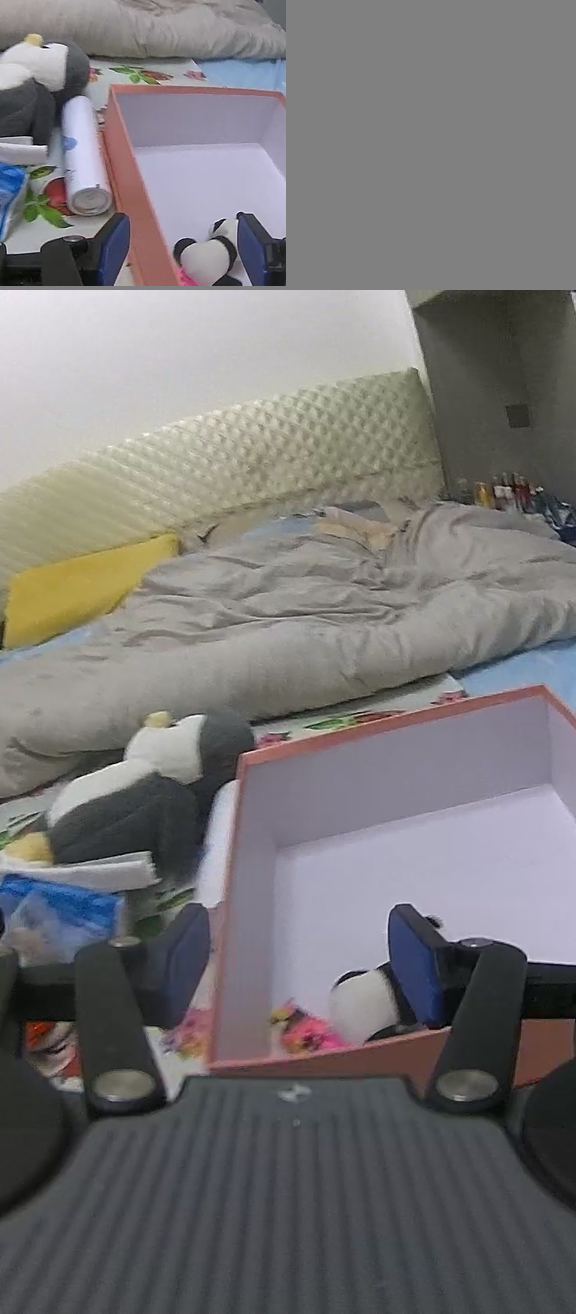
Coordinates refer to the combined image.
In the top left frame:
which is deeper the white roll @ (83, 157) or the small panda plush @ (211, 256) the white roll
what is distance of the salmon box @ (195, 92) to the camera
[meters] ~0.583 m
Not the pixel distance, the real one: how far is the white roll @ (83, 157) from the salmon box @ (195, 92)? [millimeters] ~205 mm
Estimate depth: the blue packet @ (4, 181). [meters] ~0.402 m
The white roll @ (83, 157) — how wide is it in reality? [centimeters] ~5.4 cm
